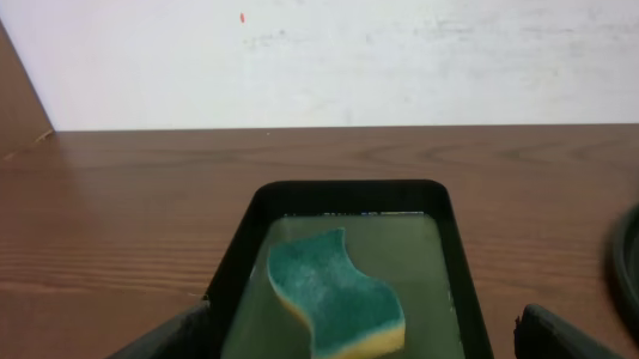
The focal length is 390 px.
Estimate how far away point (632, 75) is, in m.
0.553
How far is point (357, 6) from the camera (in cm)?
51.0
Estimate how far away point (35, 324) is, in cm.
29.8
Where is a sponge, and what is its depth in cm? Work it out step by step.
Pixel: (344, 303)
Opposite edges: (297, 317), (376, 279)
Size in pixels = √((376 − 297)² + (317 − 279)²) = 88 px
Real size ≈ 6.2 cm
Depth = focal length × real size / size in pixels = 390 × 6.2 / 88 = 27.5 cm
